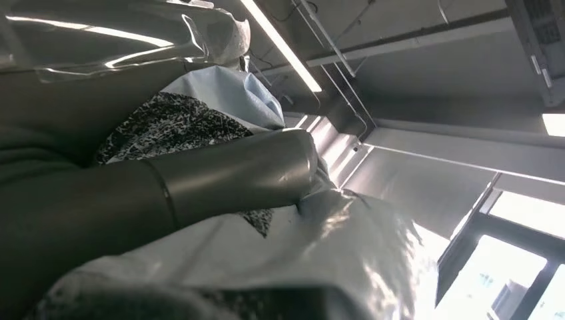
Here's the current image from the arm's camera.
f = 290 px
Pixel 524,259 is how far from pixel 498,200? (Unit: feet) Just the number.
=> 1.7
Can you tell how far pixel 530,249 is from the camera? (Unit: feet) Just the number.
=> 7.4
How far does pixel 506,226 lie from the point of view of this shot? (Unit: feet) Just the number.
=> 7.9
So how far away from us is pixel 524,259 in this picture? (Unit: feet) Just the number.
=> 7.5
the depth at pixel 496,264? (Unit: feet) Just the number.
=> 7.8
How far away does pixel 509,293 sit from the point where this was shot? (Unit: feet) Just the number.
=> 7.3
